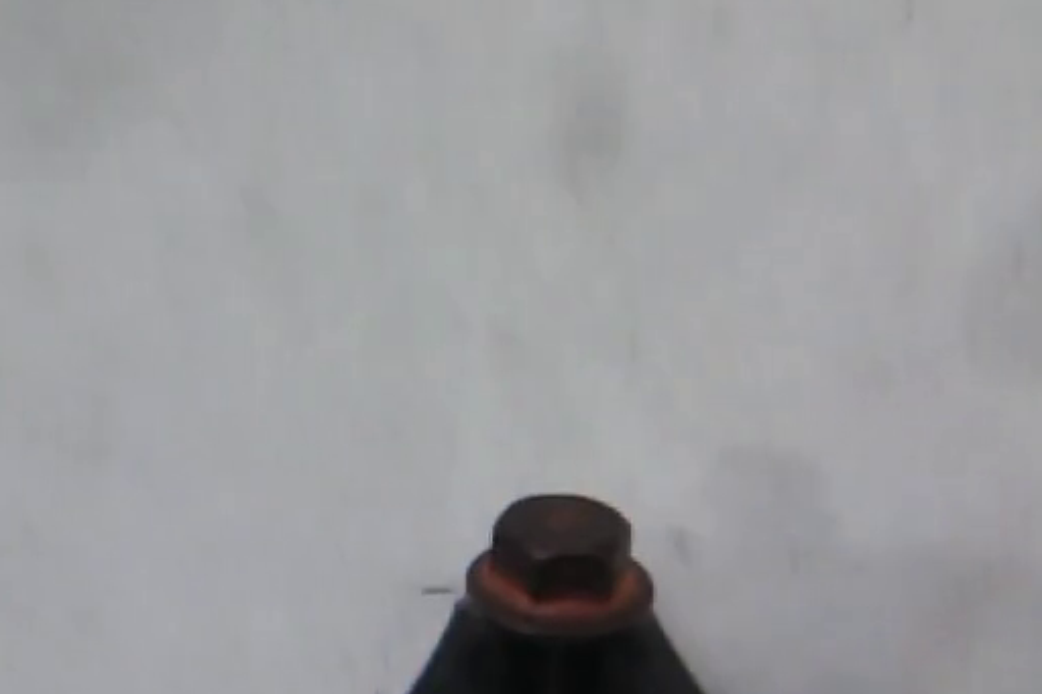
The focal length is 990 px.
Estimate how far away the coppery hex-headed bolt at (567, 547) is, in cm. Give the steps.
Actual size ≈ 1.4 cm
Edges: (491, 547), (629, 547)
Size in the image = 629 - 491 = 138 px
Depth = focal length * actual size / size in the image = 990 * 1.4 / 138 = 10.0 cm
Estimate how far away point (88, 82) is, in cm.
13.2
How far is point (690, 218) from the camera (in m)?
0.127
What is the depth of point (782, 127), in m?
0.123
